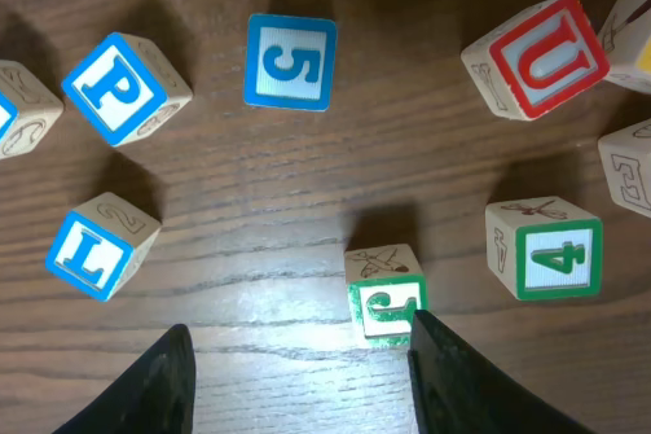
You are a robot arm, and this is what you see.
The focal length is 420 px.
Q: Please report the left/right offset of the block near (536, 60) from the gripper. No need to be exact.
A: 80 mm to the right
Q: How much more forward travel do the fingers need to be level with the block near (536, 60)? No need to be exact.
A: 72 mm
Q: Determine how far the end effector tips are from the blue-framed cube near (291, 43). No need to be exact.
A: 99 mm
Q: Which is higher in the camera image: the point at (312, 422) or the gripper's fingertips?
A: the gripper's fingertips
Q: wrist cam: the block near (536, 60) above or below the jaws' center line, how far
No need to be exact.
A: 56 mm up
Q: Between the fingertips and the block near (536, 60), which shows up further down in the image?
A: the fingertips
